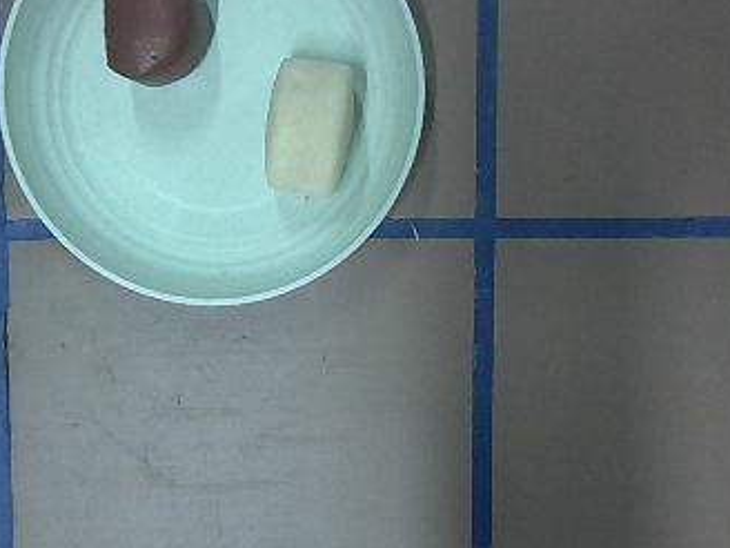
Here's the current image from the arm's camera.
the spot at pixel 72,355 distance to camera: 20.2 inches
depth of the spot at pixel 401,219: 20.0 inches
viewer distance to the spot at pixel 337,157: 18.4 inches
